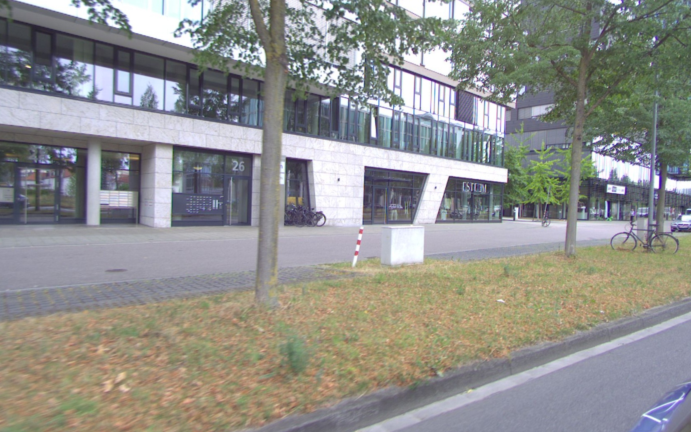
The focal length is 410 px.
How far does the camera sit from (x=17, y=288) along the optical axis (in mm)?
6252

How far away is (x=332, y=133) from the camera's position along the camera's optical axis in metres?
23.8

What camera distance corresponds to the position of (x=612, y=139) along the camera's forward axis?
1679 cm

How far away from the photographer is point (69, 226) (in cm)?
1497

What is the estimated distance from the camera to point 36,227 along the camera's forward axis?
14.4m

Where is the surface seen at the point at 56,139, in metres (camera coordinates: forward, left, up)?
(15.92, 11.57, 2.93)

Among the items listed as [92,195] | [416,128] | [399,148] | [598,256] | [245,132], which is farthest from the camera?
[416,128]

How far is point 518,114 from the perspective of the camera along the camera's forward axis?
55963mm

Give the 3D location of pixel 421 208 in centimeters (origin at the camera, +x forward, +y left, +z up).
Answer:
(2815, -512, 50)

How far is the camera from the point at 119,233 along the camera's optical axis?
14034 millimetres

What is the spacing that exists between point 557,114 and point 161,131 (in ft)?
48.4

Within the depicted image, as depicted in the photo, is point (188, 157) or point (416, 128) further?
point (416, 128)

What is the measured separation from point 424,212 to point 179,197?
16.5 m

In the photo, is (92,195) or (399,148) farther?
(399,148)

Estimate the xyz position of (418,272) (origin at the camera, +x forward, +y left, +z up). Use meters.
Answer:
(8.06, -1.39, -1.05)

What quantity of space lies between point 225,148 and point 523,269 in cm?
1389

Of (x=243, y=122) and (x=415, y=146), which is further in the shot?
(x=415, y=146)

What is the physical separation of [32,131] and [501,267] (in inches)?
653

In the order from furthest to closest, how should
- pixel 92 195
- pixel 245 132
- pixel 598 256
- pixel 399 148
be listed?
pixel 399 148
pixel 245 132
pixel 92 195
pixel 598 256

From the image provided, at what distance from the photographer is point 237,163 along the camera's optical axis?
1942 cm

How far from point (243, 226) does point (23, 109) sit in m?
8.97

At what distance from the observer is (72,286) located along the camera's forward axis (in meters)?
6.42

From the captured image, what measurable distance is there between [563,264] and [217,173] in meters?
18.7
